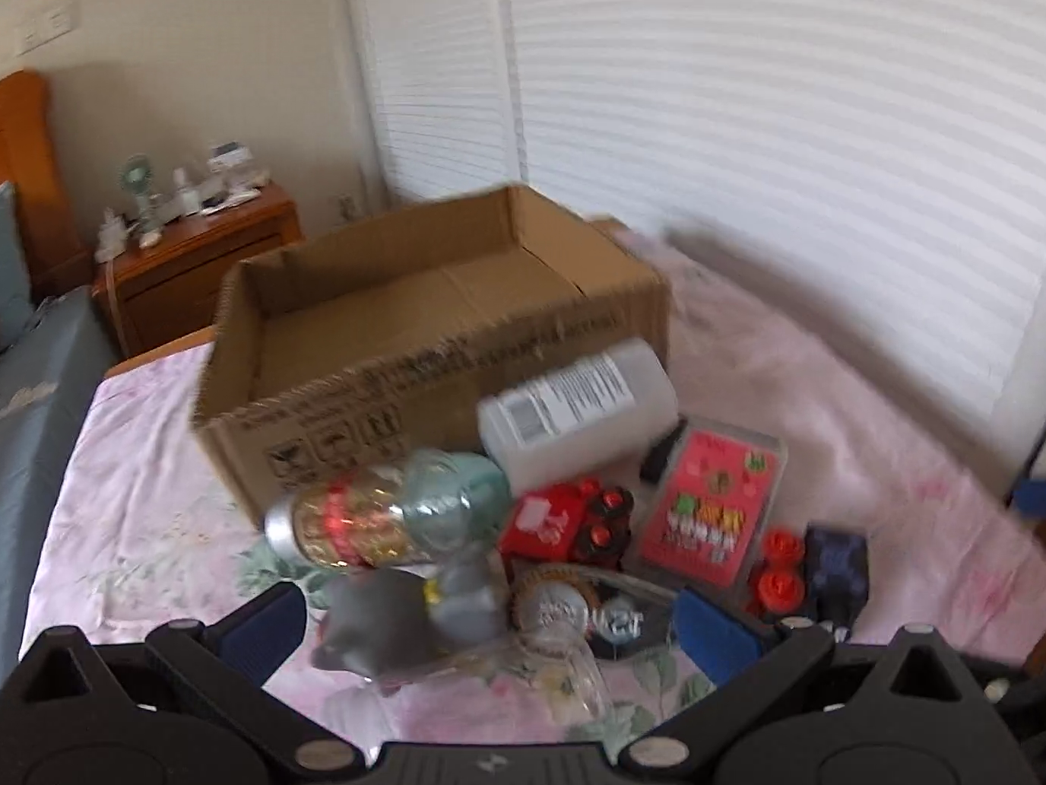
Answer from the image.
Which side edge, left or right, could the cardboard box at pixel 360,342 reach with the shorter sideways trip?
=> left
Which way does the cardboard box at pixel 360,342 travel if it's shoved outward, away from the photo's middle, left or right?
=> left
